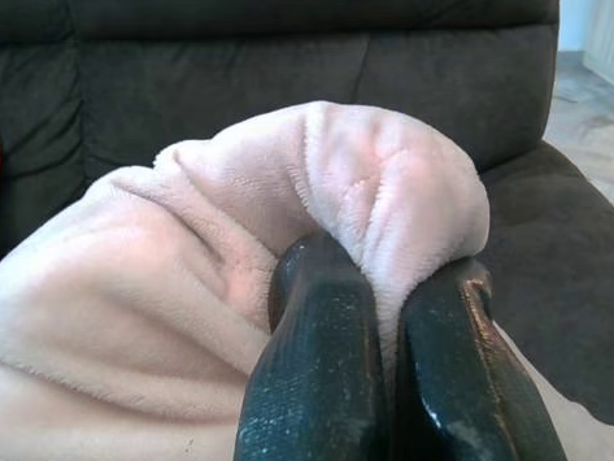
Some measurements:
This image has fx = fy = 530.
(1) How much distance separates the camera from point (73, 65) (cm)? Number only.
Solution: 74.6
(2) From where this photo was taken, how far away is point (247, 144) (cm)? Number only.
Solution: 10.9
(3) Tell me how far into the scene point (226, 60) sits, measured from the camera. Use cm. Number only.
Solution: 72.0
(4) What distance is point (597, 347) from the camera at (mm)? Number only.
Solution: 456
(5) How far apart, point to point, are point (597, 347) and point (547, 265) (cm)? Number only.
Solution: 11.7
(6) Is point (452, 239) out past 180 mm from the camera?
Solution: no
